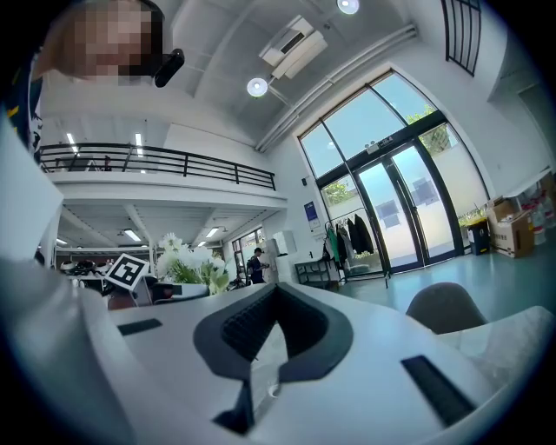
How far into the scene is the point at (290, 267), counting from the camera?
332.5 centimeters
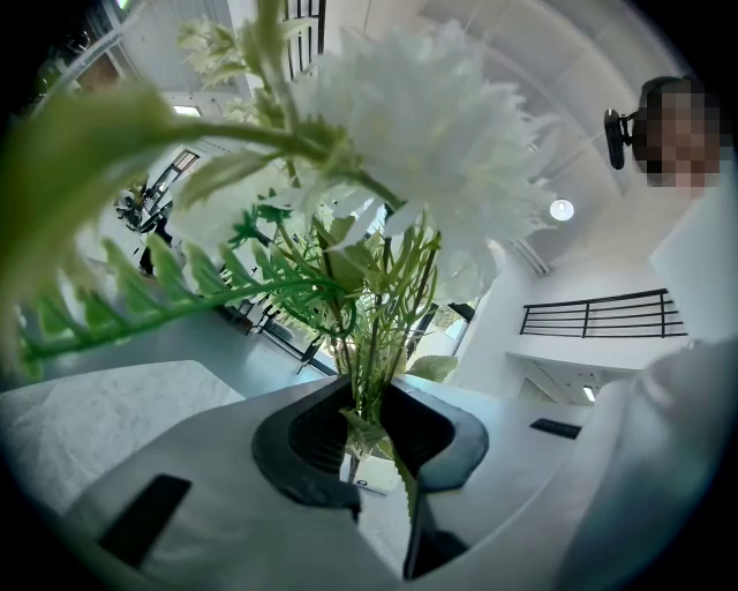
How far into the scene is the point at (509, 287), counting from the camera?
375.5 centimeters
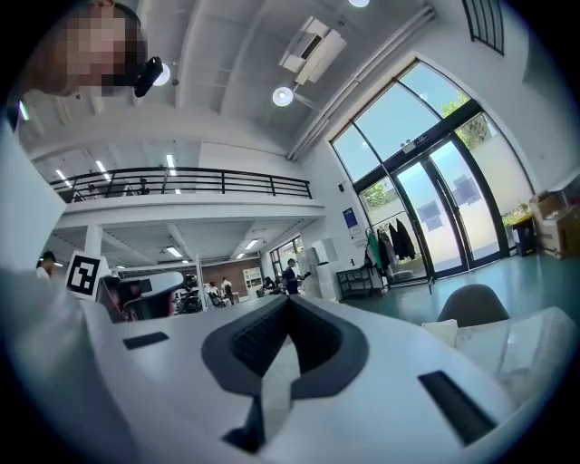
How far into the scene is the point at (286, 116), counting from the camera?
397.2 centimeters
